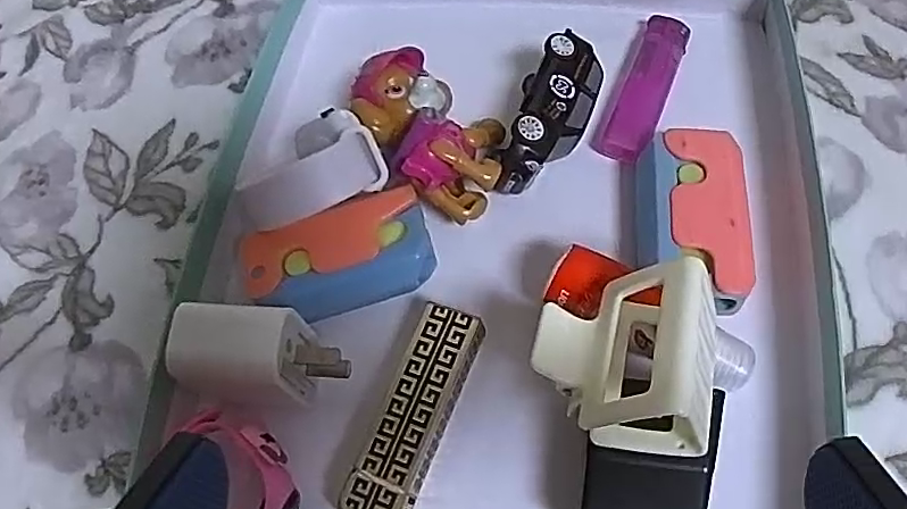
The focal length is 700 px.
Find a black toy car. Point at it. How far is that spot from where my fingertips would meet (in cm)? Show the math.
Where the fingertips would meet: pixel (516, 426), depth ≈ 12.9 cm
Black toy car: pixel (556, 105), depth ≈ 25.9 cm
Forward = object depth - fingertip depth = 25.9 - 12.9 = 13.0 cm
Right of the fingertips ≈ 1.6 cm
Down from the fingertips ≈ -8.5 cm
Total distance = √(forward² + right² + down²) = √(13.0² + 1.6² + (-8.5)²) = 15.6 cm
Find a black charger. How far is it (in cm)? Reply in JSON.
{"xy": [647, 497], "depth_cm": 19.0}
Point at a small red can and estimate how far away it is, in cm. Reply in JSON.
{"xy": [584, 283], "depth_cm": 22.6}
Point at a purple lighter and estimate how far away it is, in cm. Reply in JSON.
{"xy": [647, 88], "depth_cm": 28.5}
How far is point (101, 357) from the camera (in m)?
0.253
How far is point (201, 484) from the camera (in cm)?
9.3
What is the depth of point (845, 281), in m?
0.250
